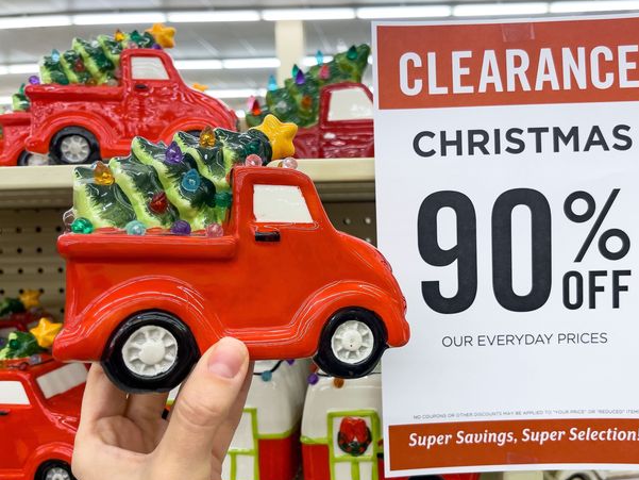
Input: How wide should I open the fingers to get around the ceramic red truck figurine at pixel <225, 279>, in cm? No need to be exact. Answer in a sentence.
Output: The estimated width of the ceramic red truck figurine at pixel <225, 279> is 16 cm.
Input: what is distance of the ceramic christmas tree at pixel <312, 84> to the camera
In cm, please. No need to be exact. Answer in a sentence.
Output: Judging by eye, the ceramic christmas tree at pixel <312, 84> is 60 cm from the camera.
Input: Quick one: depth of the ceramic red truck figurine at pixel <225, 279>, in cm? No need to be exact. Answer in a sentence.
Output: The distance from the camera to the ceramic red truck figurine at pixel <225, 279> is 39 cm.
